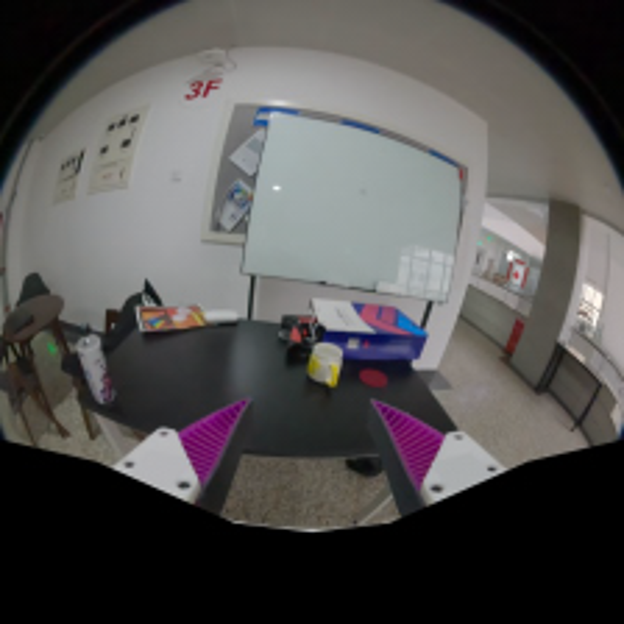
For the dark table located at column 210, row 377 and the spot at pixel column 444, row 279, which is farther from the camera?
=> The spot at pixel column 444, row 279
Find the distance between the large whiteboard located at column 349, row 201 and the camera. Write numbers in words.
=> One hundred fourteen centimetres
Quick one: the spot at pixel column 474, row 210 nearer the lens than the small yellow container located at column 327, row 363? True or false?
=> False
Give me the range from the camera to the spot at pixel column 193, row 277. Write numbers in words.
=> One hundred fifty-seven centimetres
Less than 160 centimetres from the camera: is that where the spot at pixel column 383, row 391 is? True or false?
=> True
